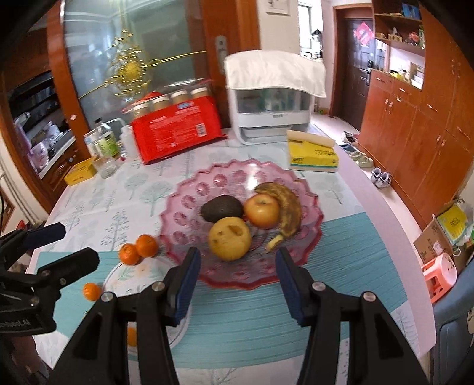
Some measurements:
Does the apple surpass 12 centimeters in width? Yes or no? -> no
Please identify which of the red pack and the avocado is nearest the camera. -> avocado
